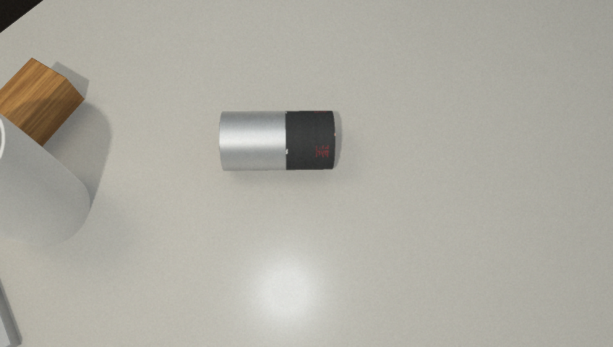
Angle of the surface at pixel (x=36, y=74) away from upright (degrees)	90
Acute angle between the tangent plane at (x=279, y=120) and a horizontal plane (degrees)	18
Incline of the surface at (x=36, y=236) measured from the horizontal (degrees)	88
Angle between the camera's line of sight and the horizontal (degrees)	70
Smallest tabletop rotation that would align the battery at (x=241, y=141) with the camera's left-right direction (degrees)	2
